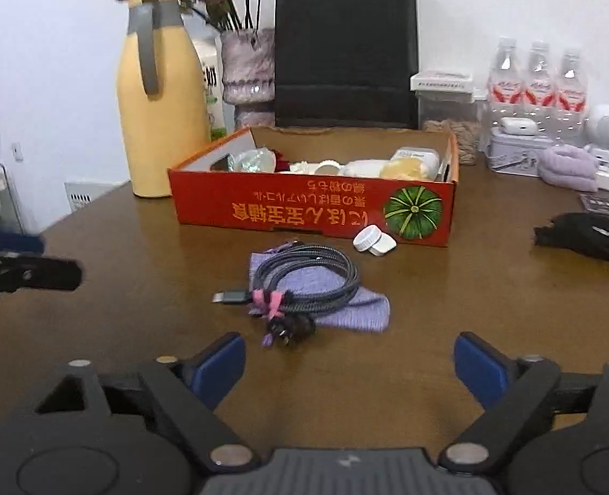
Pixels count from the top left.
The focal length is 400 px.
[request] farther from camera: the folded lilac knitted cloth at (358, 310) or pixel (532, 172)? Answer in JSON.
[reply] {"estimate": "pixel (532, 172)"}
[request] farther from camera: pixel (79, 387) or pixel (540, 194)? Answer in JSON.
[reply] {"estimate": "pixel (540, 194)"}
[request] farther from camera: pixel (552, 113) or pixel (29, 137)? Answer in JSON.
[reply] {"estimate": "pixel (29, 137)"}
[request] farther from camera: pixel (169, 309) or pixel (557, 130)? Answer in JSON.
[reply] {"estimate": "pixel (557, 130)"}
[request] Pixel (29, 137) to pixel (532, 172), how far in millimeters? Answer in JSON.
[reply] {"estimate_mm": 1649}
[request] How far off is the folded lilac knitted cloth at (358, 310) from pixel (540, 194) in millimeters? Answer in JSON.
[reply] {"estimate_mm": 369}
